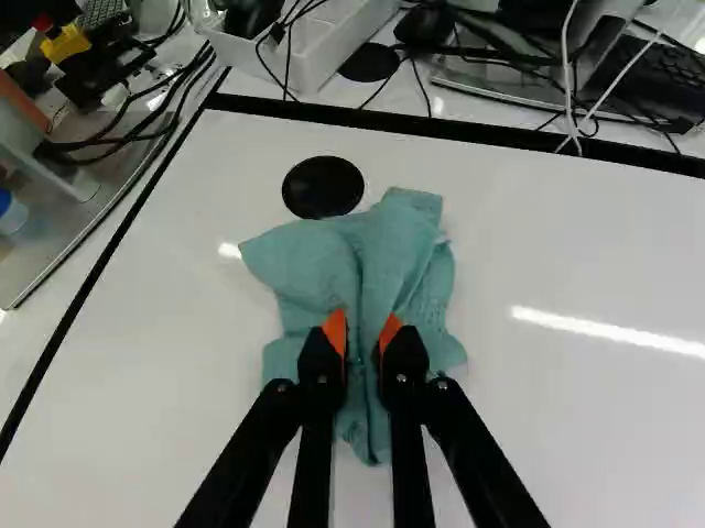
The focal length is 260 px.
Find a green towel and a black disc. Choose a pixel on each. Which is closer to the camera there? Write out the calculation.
Green towel: at (378, 275), depth ≈ 17.9 cm
Black disc: at (324, 187), depth ≈ 28.1 cm
Depths: 17.9 < 28.1
Answer: green towel
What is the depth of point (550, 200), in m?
0.27
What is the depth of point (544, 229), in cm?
25.7
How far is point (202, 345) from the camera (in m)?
0.22
